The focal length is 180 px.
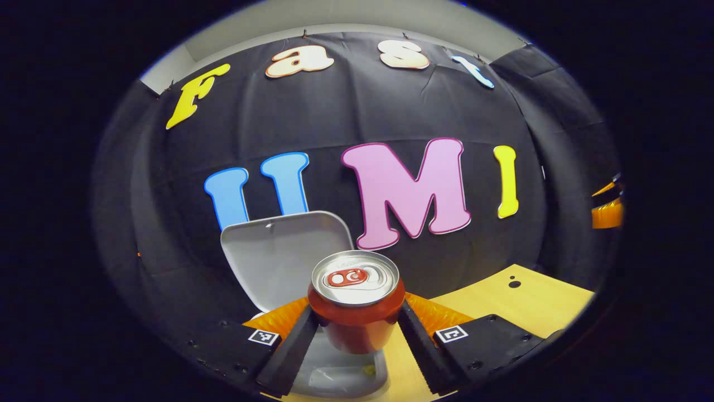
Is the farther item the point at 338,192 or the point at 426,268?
the point at 426,268

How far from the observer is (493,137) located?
0.45 m

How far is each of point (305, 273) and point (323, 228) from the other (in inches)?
3.06

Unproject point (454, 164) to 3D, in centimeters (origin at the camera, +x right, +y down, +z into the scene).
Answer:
(28.1, -13.4, 44.9)

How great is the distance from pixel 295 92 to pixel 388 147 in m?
0.33

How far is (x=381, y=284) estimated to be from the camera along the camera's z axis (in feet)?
0.32

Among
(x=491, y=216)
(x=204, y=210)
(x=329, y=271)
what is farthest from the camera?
(x=491, y=216)

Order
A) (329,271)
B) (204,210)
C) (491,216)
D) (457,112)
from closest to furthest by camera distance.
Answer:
(329,271)
(204,210)
(457,112)
(491,216)

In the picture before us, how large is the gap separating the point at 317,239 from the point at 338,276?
11.3 centimetres

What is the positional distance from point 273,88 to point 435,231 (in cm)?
68.9

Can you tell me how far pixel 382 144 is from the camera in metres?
0.43

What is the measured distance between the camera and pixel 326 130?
1.360 feet

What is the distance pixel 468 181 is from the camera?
0.46 metres

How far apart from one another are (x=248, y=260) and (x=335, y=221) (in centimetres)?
14.0

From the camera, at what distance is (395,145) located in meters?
0.43

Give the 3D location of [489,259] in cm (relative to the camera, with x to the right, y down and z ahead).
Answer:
(52.3, 24.2, 53.0)

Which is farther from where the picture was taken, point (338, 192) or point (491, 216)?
point (491, 216)

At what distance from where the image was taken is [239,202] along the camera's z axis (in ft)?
1.31

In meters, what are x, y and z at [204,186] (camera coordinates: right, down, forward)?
(-0.445, -0.063, 0.374)

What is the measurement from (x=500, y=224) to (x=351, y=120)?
2.136ft

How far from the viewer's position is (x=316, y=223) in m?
0.21

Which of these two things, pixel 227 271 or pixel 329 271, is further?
pixel 227 271

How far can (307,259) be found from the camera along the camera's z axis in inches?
8.39
